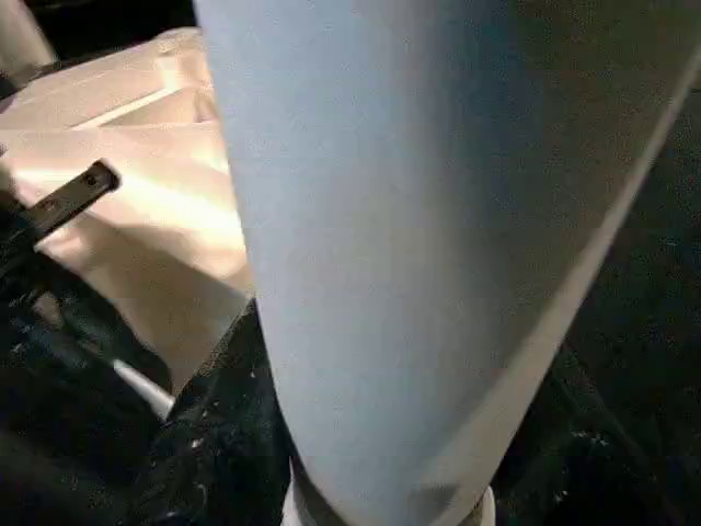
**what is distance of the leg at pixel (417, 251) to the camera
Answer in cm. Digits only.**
4.7

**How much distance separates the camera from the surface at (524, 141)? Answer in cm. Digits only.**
4.1

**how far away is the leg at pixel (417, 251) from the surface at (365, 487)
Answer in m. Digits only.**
0.046

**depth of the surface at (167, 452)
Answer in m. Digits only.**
0.059

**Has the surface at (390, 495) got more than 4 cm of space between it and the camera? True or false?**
true

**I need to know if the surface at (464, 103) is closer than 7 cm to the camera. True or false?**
true

